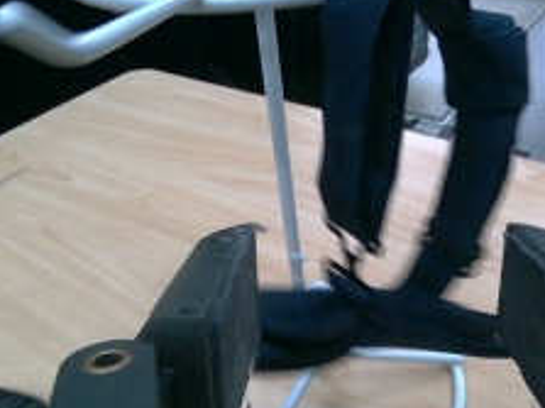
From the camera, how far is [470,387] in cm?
25.5

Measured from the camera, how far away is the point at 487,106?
4.95 inches

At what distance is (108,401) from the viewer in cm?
6.2

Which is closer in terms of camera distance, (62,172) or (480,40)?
(480,40)

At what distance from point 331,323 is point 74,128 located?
0.448 m

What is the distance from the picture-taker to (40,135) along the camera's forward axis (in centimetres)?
52.9

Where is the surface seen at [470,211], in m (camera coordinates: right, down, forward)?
(0.054, 0.002, 0.140)

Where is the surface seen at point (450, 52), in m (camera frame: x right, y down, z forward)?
(0.043, -0.036, 0.125)

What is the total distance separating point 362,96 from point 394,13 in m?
0.017

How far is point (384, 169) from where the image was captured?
12.0 centimetres

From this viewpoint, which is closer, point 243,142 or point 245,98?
point 243,142

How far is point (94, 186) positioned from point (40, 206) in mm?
41

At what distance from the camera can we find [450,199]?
14.2cm

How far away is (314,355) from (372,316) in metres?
0.020

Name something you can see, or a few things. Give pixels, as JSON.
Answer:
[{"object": "bow tie", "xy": [367, 130]}]

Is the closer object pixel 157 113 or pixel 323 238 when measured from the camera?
pixel 323 238

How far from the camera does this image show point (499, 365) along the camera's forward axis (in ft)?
0.860

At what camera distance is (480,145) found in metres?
0.132
